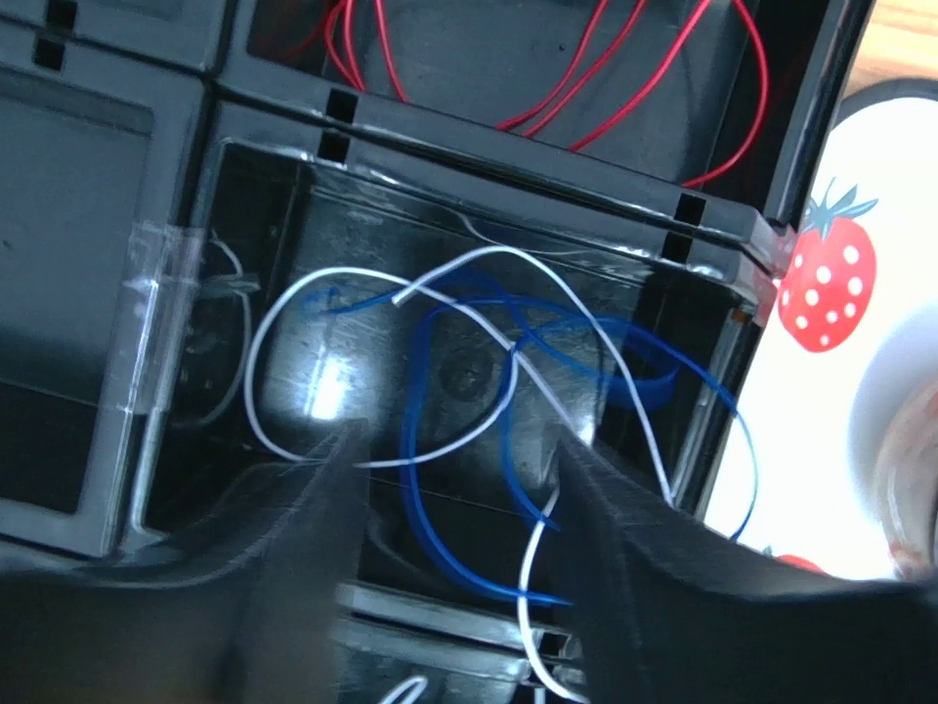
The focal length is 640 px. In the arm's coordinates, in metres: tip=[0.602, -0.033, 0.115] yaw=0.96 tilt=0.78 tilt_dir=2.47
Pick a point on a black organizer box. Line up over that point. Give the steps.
Black organizer box: at (177, 293)
Where the gripper would land: (441, 385)
Gap right in the picture ~ -0.067 m
Gap up in the picture ~ 0.034 m
Picture right, in the arm's axes = (cos(yaw), sin(yaw)) = (cos(0.96), sin(0.96)) = (0.574, 0.819)
Picture up, in the arm's axes = (-sin(yaw), cos(yaw)) = (-0.819, 0.574)
Move = gap right * picture right + gap up * picture up = -0.067 * (0.574, 0.819) + 0.034 * (-0.819, 0.574) = (-0.066, -0.035) m
New position = tip + move = (0.602, -0.033) + (-0.066, -0.035) = (0.536, -0.068) m
Length of the move = sqrt((-0.066)**2 + (-0.035)**2) = 0.075 m
Already lined up (within 0.02 m)? 0.075 >= 0.02, so no
